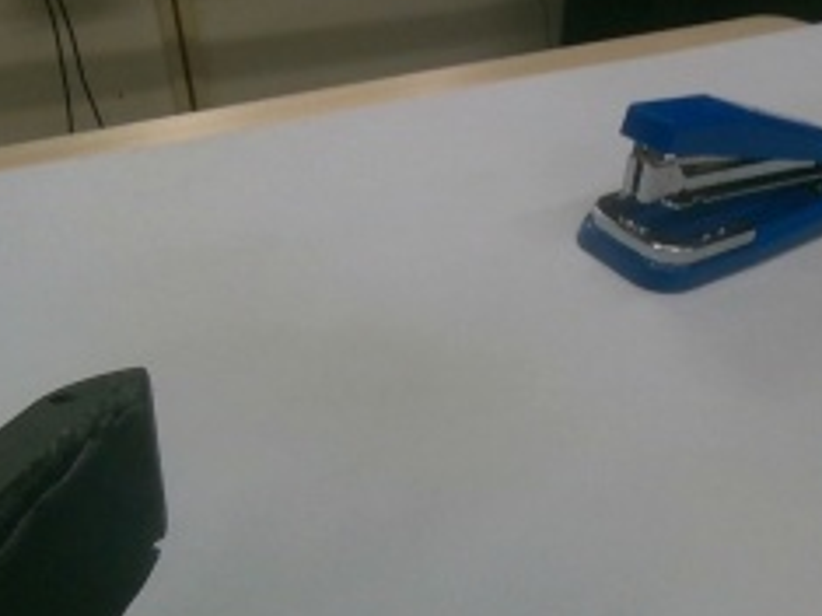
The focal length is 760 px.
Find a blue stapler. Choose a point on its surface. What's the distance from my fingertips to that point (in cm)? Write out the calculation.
Where the fingertips would meet: pixel (496, 393), depth ≈ 11.2 cm
Blue stapler: pixel (739, 183), depth ≈ 30.2 cm
Forward = object depth − fingertip depth = 30.2 − 11.2 = 19.0 cm
Right of the fingertips ≈ 11.6 cm
Down from the fingertips ≈ -7.3 cm
Distance = √(forward² + right² + down²) = √(19.0² + 11.6² + (-7.3)²) = 23.4 cm
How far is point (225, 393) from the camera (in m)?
0.240
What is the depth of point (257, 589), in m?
0.182
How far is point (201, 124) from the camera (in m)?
0.484
